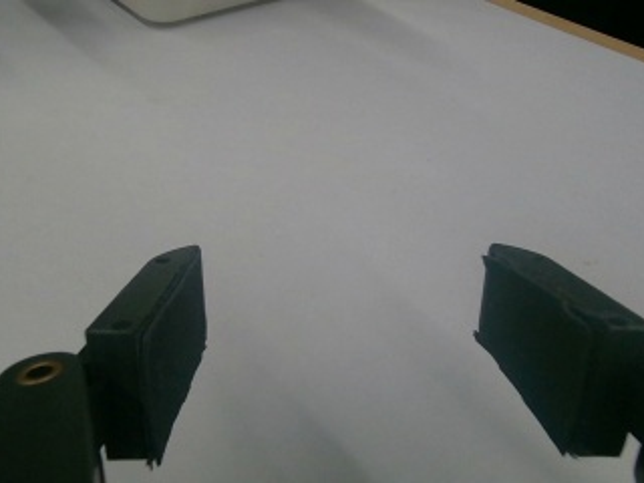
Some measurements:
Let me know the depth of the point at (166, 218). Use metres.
0.193 metres
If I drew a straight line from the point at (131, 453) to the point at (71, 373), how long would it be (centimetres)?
1.7 centimetres
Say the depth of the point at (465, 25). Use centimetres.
37.8 centimetres
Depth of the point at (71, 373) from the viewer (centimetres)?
6.2 centimetres
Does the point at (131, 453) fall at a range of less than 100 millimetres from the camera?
yep
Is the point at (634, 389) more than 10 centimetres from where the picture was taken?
nope
